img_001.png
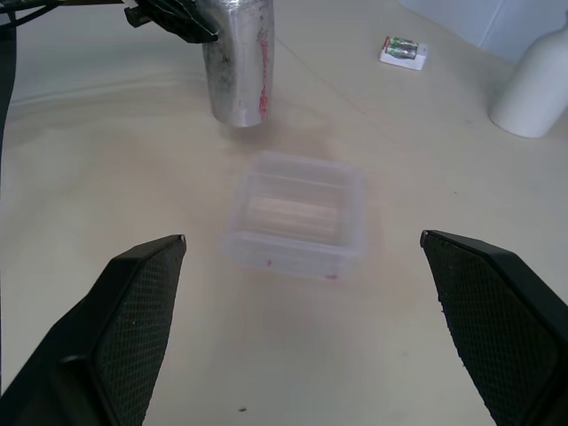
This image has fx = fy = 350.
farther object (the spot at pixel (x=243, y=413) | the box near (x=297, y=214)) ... The box near (x=297, y=214)
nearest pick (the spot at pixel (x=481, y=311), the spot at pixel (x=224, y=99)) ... The spot at pixel (x=481, y=311)
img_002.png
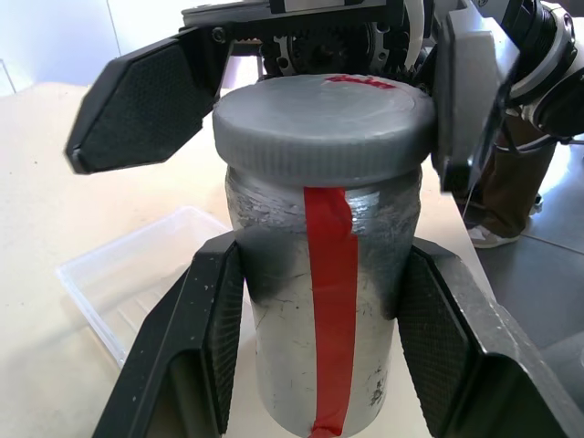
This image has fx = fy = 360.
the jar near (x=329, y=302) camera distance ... 78 millimeters
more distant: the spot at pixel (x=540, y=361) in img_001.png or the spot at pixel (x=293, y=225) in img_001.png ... The spot at pixel (x=293, y=225) in img_001.png
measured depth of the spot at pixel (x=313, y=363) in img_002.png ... 89 millimeters
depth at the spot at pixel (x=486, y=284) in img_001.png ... 72 millimeters
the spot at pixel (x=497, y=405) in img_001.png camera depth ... 68 millimeters
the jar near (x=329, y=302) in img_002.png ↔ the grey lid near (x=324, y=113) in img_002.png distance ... 40 millimeters
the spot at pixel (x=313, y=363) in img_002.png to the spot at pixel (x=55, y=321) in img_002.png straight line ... 243 millimeters
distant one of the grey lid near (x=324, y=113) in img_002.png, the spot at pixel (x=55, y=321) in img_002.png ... The spot at pixel (x=55, y=321) in img_002.png
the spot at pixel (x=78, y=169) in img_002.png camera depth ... 71 millimeters
